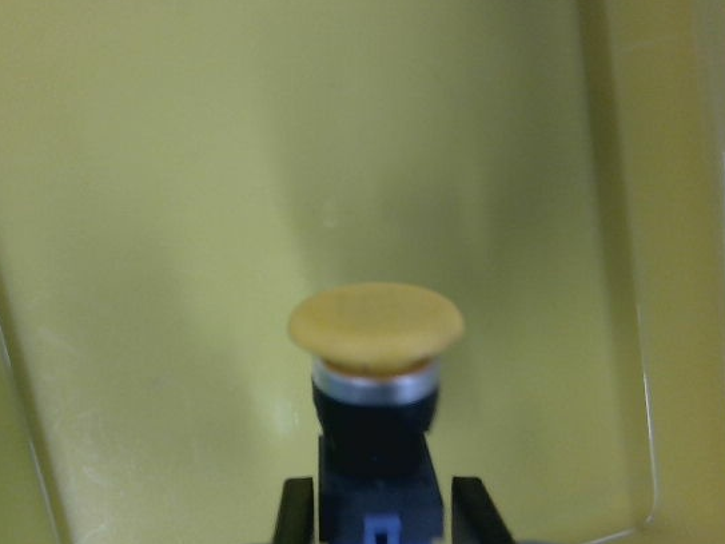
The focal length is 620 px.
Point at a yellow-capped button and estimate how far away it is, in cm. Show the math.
Pixel: (367, 328)
Edge pixels: (289, 328), (462, 328)
Span in the image = 462 - 289 = 173 px
True span ≈ 4.3 cm
Distance from the camera = focal length * true span / span in the image = 620 * 4.3 / 173 = 15.4 cm
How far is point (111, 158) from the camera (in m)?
0.191
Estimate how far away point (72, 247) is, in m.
0.193
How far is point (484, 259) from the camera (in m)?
0.217
